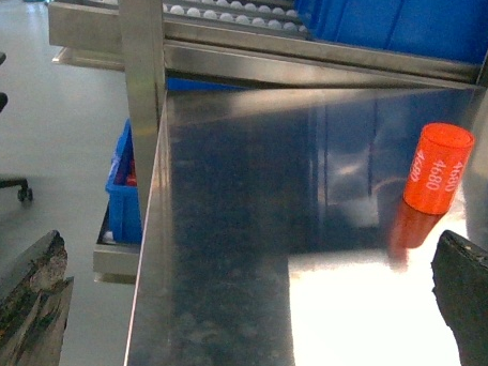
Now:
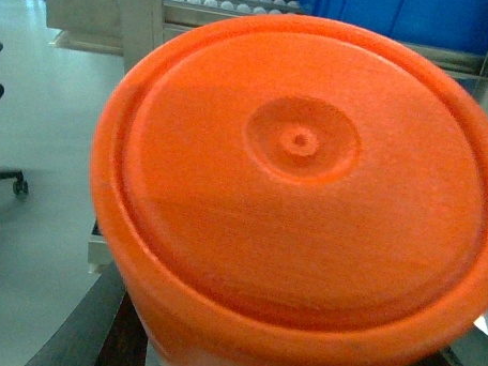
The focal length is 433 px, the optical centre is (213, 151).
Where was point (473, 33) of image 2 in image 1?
[468, 43]
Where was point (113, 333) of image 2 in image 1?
on the gripper
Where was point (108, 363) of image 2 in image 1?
on the gripper
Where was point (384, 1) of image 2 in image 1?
[381, 13]
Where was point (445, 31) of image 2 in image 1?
[442, 41]
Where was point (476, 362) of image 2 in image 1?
on the gripper
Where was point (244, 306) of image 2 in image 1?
out of view
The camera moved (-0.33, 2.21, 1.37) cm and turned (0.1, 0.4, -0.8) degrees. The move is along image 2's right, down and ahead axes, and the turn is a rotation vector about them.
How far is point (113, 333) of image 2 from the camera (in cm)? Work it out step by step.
Same point in image 1: it moves with the camera, so can't triangulate
Estimated depth ≈ 7.0 cm
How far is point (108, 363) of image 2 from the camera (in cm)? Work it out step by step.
Same point in image 1: it moves with the camera, so can't triangulate
Estimated depth ≈ 6.9 cm
